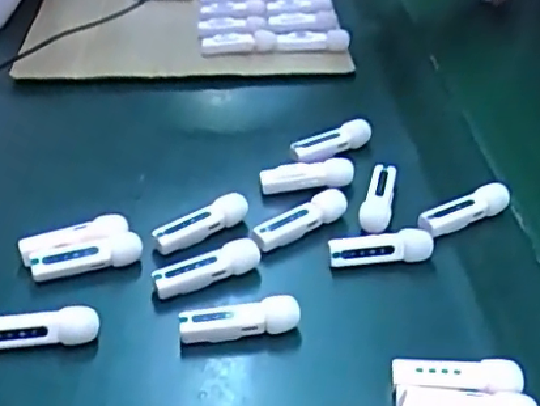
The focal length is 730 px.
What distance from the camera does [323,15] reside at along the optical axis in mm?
687

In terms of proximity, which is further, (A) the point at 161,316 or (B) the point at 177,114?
(B) the point at 177,114

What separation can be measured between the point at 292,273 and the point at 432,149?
0.16 meters

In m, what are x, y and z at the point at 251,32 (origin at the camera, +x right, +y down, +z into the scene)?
(-0.017, -0.158, 0.676)

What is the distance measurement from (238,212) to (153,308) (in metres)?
0.09

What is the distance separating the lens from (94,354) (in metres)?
0.39

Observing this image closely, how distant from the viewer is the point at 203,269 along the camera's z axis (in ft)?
1.38

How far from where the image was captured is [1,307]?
38.9cm

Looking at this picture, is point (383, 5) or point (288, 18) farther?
point (383, 5)

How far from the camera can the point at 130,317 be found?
1.363 ft

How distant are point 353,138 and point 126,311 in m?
0.21

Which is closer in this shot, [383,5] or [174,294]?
[174,294]

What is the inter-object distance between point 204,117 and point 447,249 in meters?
0.25

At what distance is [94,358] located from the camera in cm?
39.1

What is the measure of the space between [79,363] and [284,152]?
0.700 feet

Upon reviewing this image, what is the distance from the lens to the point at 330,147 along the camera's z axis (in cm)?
52.9

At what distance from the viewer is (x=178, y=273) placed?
41.9 cm

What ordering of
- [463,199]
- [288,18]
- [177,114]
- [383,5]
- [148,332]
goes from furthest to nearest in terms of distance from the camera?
[383,5], [288,18], [177,114], [463,199], [148,332]

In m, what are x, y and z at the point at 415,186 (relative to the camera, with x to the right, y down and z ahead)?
(0.100, -0.011, 0.504)

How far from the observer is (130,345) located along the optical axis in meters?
0.40

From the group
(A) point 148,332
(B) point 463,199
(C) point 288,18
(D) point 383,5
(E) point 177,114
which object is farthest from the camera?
(D) point 383,5

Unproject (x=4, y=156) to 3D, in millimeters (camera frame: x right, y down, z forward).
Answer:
(-229, -40, 631)

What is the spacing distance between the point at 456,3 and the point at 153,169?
0.40 metres
